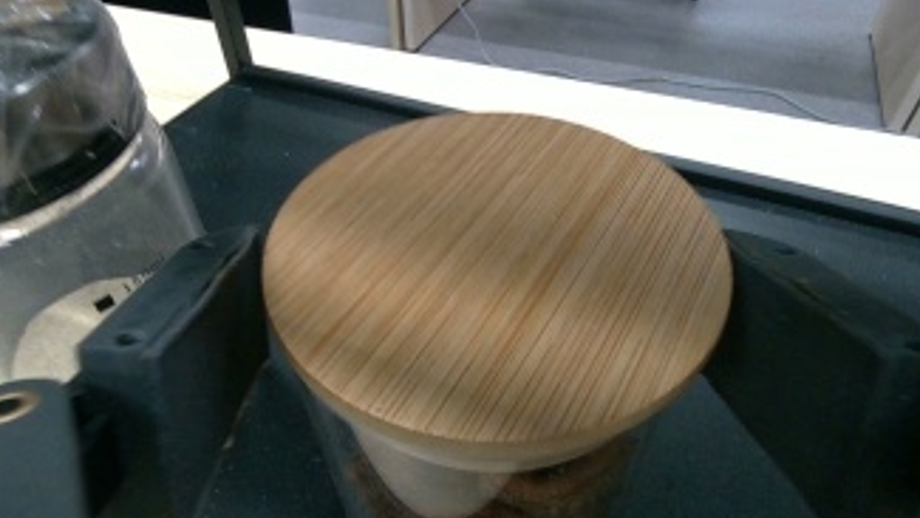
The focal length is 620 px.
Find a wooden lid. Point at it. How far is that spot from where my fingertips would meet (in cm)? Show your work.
Where the fingertips would meet: pixel (472, 257), depth ~ 11.2 cm
Wooden lid: pixel (496, 275), depth ~ 7.1 cm
Ahead = object depth - fingertip depth = 7.1 - 11.2 = -4.1 cm
Right of the fingertips ~ 0.0 cm
Down from the fingertips ~ 0.0 cm
Straight-line distance = sqrt(ahead**2 + right**2 + down**2) = sqrt((-4.1)**2 + 0.0**2 + 0.0**2) = 4.1 cm
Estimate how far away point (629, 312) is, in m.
0.065
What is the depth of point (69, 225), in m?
0.108
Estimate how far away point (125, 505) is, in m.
0.061
